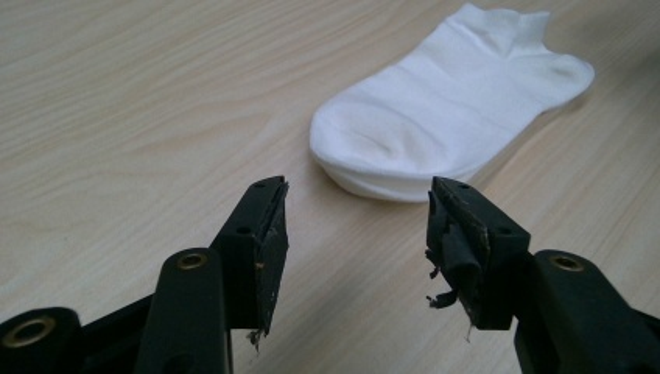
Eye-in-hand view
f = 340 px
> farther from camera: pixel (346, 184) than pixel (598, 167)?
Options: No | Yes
No
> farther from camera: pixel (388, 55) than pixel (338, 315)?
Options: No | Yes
Yes
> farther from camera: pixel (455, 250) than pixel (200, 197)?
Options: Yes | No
No
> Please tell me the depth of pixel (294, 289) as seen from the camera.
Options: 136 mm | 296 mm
136 mm
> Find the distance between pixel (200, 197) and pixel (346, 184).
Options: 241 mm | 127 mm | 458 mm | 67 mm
67 mm
